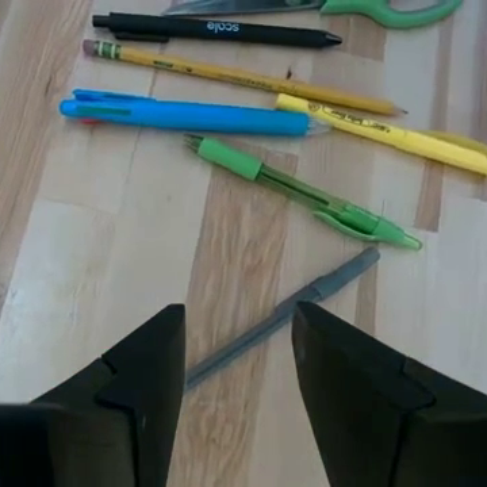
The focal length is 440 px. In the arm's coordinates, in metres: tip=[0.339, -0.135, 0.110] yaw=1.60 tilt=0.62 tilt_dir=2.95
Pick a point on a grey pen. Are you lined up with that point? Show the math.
Grey pen: at (280, 318)
Going straight down, the gripper lands at: (187, 343)
Offset right in the image ≈ 0.048 m
Offset up in the image ≈ 0.013 m
Image right, in the arm's axes = (cos(yaw), sin(yaw)) = (cos(1.60), sin(1.60)) = (-0.029, 1.000)
Image up, in the arm's axes = (-sin(yaw), cos(yaw)) = (-1.000, -0.029)
Move = offset right × image right + offset up × image up = 0.048 × (-0.029, 1.000) + 0.013 × (-1.000, -0.029) = (-0.014, 0.048) m
Target = tip + move = (0.339, -0.135) + (-0.014, 0.048) = (0.325, -0.087) m
Distance to move = √((-0.014)² + 0.048²) = 0.050 m
Lined up (within 0.02 m)? 0.050 ≥ 0.02, so no
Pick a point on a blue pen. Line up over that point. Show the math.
Blue pen: at (187, 115)
Going straight down, the gripper lands at: (187, 343)
Offset right in the image ≈ -0.003 m
Offset up in the image ≈ 0.118 m
Image right, in the arm's axes = (cos(yaw), sin(yaw)) = (cos(1.60), sin(1.60)) = (-0.029, 1.000)
Image up, in the arm's axes = (-sin(yaw), cos(yaw)) = (-1.000, -0.029)
Move = offset right × image right + offset up × image up = -0.003 × (-0.029, 1.000) + 0.118 × (-1.000, -0.029) = (-0.118, -0.006) m
Target = tip + move = (0.339, -0.135) + (-0.118, -0.006) = (0.221, -0.141) m
Distance to move = √((-0.118)² + (-0.006)²) = 0.118 m
Lined up before moving (within 0.02 m)? 0.118 ≥ 0.02, so no
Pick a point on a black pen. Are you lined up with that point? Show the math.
Black pen: at (213, 27)
Going straight down, the gripper lands at: (187, 343)
Offset right in the image ≈ 0.012 m
Offset up in the image ≈ 0.176 m
Image right, in the arm's axes = (cos(yaw), sin(yaw)) = (cos(1.60), sin(1.60)) = (-0.029, 1.000)
Image up, in the arm's axes = (-sin(yaw), cos(yaw)) = (-1.000, -0.029)
Move = offset right × image right + offset up × image up = 0.012 × (-0.029, 1.000) + 0.176 × (-1.000, -0.029) = (-0.176, 0.007) m
Target = tip + move = (0.339, -0.135) + (-0.176, 0.007) = (0.163, -0.128) m
Distance to move = √((-0.176)² + 0.007²) = 0.176 m
Lined up (within 0.02 m)? 0.176 ≥ 0.02, so no
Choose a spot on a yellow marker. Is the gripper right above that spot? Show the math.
Yellow marker: at (395, 135)
Going straight down, the gripper lands at: (187, 343)
Offset right in the image ≈ 0.117 m
Offset up in the image ≈ 0.116 m
Image right, in the arm's axes = (cos(yaw), sin(yaw)) = (cos(1.60), sin(1.60)) = (-0.029, 1.000)
Image up, in the arm's axes = (-sin(yaw), cos(yaw)) = (-1.000, -0.029)
Move = offset right × image right + offset up × image up = 0.117 × (-0.029, 1.000) + 0.116 × (-1.000, -0.029) = (-0.119, 0.114) m
Target = tip + move = (0.339, -0.135) + (-0.119, 0.114) = (0.220, -0.021) m
Distance to move = √((-0.119)² + 0.114²) = 0.165 m
Lined up (within 0.02 m)? 0.165 ≥ 0.02, so no
